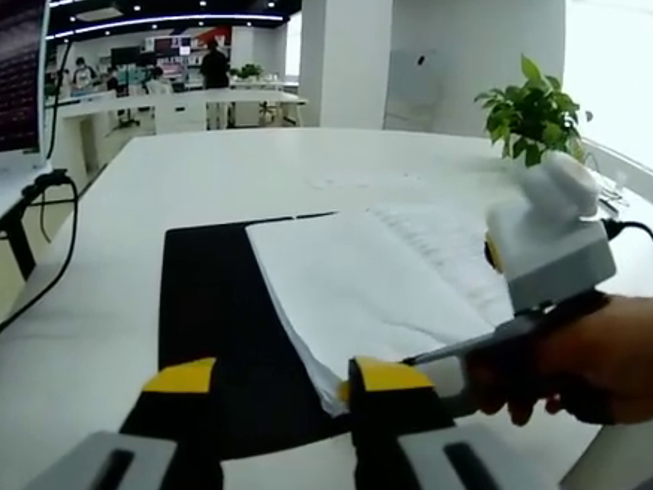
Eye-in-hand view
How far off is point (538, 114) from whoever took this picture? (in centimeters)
Approximately 72.8cm

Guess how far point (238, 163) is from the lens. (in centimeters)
Approximately 67.3cm

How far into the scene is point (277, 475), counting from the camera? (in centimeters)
Approximately 15.8cm

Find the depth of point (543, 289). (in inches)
Approximately 5.1in

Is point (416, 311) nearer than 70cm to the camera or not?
Yes

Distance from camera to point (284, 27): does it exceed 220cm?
Yes

